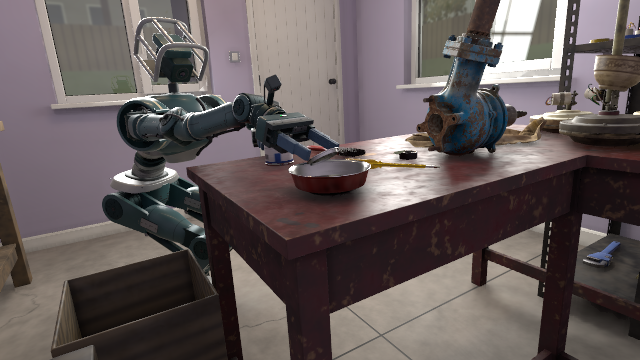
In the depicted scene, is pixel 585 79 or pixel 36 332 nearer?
pixel 36 332

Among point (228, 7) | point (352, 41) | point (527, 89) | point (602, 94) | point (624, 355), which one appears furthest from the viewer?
point (352, 41)

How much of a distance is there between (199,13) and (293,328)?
2.830 meters

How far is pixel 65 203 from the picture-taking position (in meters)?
2.449

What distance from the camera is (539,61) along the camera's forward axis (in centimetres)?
213.5

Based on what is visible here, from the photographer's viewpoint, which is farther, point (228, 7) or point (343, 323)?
point (228, 7)

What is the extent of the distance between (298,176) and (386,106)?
2.799 metres

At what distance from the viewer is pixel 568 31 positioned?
4.298 feet

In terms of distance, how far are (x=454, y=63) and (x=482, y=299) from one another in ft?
3.799

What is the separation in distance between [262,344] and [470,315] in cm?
85.7

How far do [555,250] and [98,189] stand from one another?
2722 mm

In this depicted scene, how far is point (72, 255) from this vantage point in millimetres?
2292

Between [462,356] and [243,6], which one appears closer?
[462,356]

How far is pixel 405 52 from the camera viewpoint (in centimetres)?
296.9

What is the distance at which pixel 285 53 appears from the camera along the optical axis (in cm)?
308.7

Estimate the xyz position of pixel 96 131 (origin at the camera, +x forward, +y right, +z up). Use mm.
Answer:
(2468, -1551, 337)

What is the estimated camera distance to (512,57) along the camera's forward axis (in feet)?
12.928

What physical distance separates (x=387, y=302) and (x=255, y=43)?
7.512 feet

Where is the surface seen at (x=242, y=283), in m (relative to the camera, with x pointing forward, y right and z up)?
(1.832, -0.399, -0.533)

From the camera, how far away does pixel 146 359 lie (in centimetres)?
71.9

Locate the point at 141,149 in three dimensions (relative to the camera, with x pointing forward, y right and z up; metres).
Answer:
(1.187, -0.596, 0.102)

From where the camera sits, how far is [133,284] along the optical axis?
3.139 ft

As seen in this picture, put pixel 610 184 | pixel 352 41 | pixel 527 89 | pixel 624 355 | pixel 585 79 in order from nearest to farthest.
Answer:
pixel 610 184 → pixel 624 355 → pixel 585 79 → pixel 527 89 → pixel 352 41
